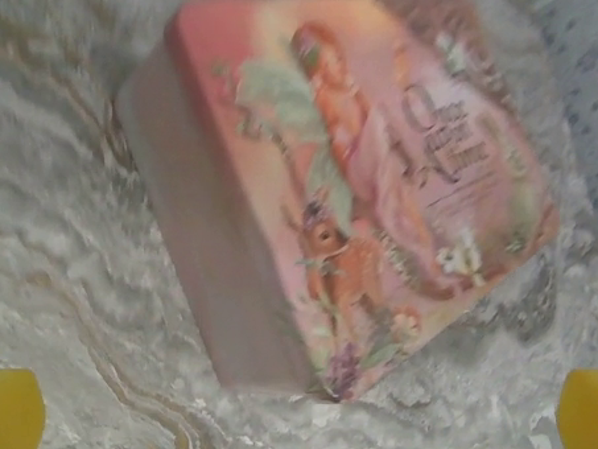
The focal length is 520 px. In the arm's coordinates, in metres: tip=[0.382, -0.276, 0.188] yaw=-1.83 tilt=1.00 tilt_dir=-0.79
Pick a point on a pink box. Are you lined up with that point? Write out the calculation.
Pink box: pixel (353, 177)
Going straight down, the gripper lands at: (53, 401)
Offset right in the picture: about 0.096 m
Offset up in the picture: about 0.098 m
Picture right, in the arm's axes = (cos(yaw), sin(yaw)) = (cos(-1.83), sin(-1.83)) = (-0.256, -0.967)
Picture up, in the arm's axes = (-sin(yaw), cos(yaw)) = (0.967, -0.256)
Move = offset right * picture right + offset up * picture up = 0.096 * (-0.256, -0.967) + 0.098 * (0.967, -0.256) = (0.070, -0.118) m
New position = tip + move = (0.382, -0.276) + (0.070, -0.118) = (0.452, -0.394) m
Length of the move = sqrt(0.070^2 + (-0.118)^2) = 0.137 m
Lined up (within 0.02 m)? 0.137 >= 0.02, so no
